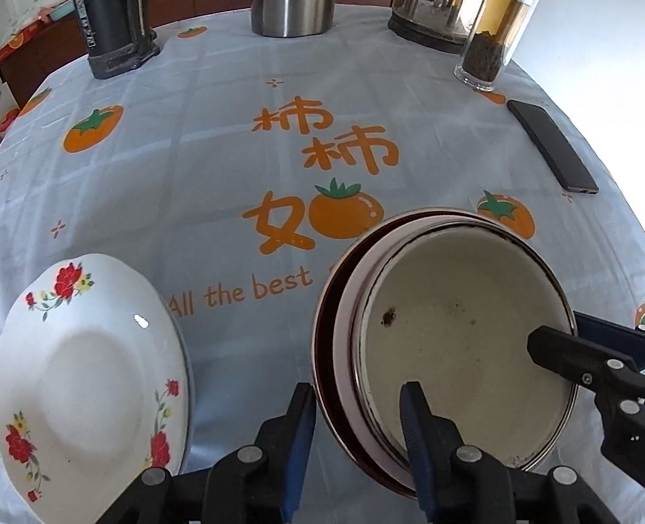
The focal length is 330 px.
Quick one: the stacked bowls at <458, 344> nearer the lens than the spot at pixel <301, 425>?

no

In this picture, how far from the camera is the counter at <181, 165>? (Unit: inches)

10.8

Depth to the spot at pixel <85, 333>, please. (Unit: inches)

7.0

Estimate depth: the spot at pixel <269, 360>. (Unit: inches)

7.7

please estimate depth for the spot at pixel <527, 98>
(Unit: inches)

15.4

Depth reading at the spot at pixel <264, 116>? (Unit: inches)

12.1

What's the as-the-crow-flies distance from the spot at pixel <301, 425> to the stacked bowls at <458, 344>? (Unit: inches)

3.9

